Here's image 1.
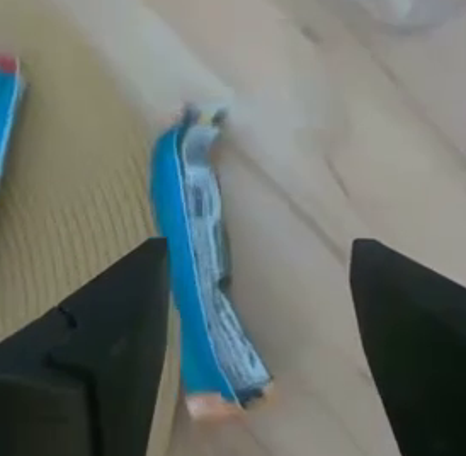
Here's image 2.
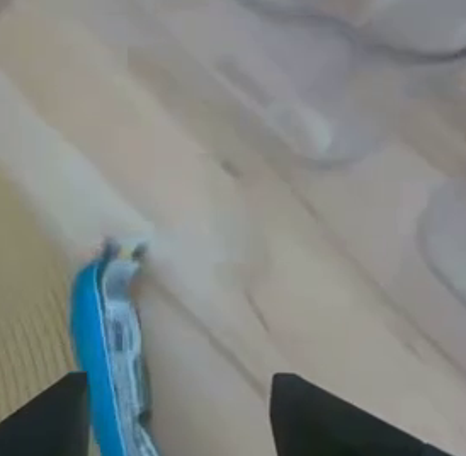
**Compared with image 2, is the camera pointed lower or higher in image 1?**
Lower.

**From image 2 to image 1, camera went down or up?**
Down.

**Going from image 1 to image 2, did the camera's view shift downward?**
No.

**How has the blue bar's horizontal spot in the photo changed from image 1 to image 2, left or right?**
Left.

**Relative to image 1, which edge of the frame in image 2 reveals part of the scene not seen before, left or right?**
Right.

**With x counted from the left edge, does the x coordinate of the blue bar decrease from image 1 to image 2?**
Yes.

